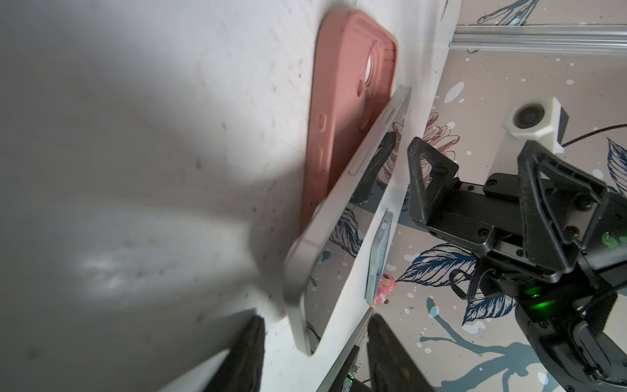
* **estimated 3D distance, pixel <522, 346> to pixel <387, 113> (meters):** 0.660
* **measured depth of pixel <61, 322> (meters):** 0.039
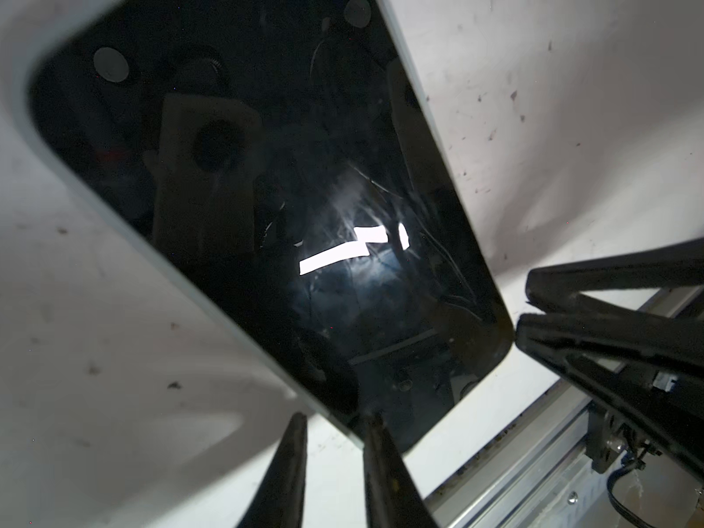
* **estimated 3D distance, pixel <265, 480> to pixel <403, 237> (meters):** 0.068
* **measured depth of pixel <163, 227> (meters):** 0.060
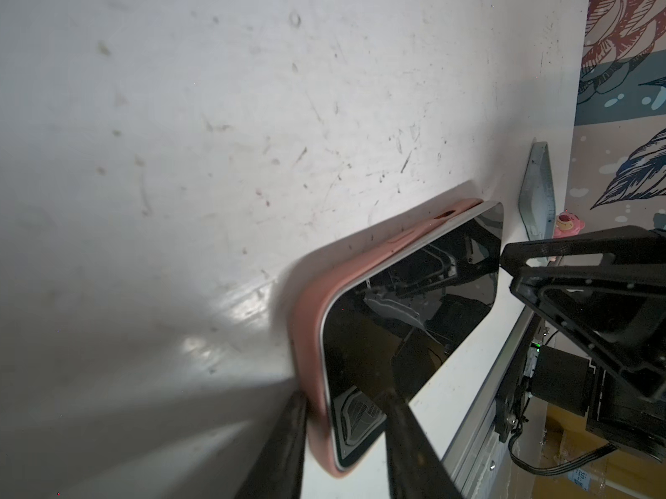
* **estimated 3D distance, the pink phone case at pixel <307, 337> to the pink figurine at pixel <569, 223> (meters):** 0.435
* **measured depth of the pink figurine at pixel <569, 223> (meters):** 0.365
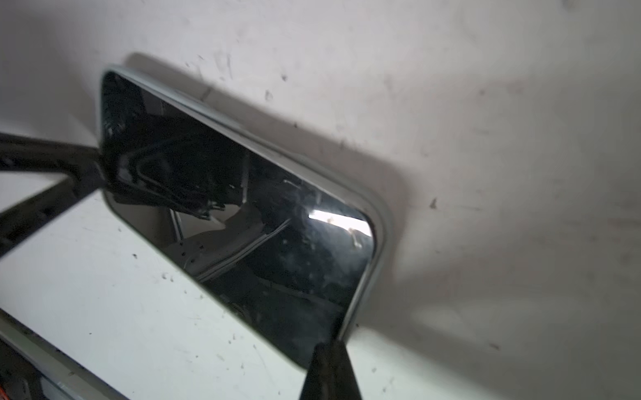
* **estimated 3D distance, pixel <224, 240> to the phone at pixel <235, 211> (meters):** 0.015
* **measured depth of the phone at pixel <235, 211> (meters):** 0.115
